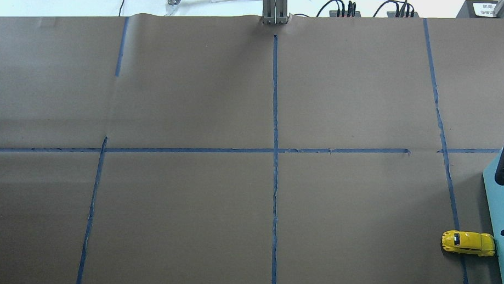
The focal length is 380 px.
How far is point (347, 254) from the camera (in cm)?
81.4
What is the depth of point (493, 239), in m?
0.807
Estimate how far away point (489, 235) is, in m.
0.805
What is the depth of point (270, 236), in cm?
82.4
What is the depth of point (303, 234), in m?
0.827
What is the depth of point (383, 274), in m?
0.797
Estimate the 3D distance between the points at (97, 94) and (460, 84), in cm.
90.9
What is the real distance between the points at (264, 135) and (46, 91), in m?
0.553
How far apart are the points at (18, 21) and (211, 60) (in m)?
0.543
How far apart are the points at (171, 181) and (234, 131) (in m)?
0.189
